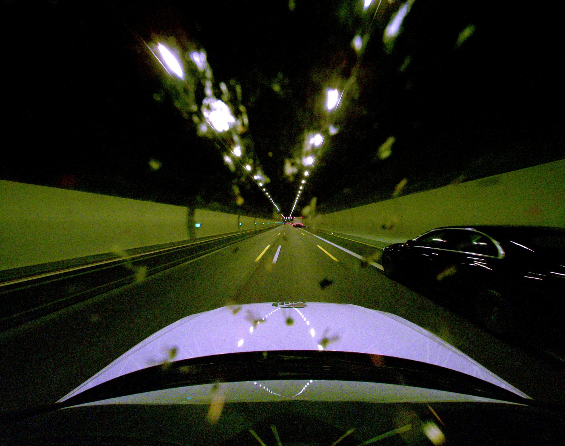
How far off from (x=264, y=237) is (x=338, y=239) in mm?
8030

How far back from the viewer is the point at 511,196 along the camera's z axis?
6.75 m

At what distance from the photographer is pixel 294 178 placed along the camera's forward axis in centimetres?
3020

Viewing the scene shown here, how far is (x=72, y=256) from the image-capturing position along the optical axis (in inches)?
362

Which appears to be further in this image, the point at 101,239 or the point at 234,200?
the point at 234,200

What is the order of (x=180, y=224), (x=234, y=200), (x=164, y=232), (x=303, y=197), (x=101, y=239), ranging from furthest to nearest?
(x=303, y=197) > (x=234, y=200) > (x=180, y=224) > (x=164, y=232) > (x=101, y=239)

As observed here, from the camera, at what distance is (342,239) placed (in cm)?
1803

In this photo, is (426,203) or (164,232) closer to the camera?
(426,203)

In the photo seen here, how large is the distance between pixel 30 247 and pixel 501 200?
1671cm

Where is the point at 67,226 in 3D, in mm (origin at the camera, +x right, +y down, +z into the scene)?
(-9545, 197, 9209)

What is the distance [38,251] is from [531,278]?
1341cm

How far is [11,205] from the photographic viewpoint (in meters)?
7.34

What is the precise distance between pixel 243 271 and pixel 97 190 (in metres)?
9.30

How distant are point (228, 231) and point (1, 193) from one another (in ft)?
85.7

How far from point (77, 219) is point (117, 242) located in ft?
7.78

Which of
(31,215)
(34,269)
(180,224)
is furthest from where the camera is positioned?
(180,224)

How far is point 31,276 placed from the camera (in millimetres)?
6617

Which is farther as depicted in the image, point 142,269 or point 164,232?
point 164,232

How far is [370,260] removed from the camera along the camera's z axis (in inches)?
325

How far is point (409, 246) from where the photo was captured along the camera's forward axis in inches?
196

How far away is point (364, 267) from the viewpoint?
703 centimetres

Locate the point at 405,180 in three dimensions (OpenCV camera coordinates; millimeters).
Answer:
(6662, -2266, 11787)

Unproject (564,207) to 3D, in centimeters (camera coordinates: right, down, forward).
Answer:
(722, -35, 548)
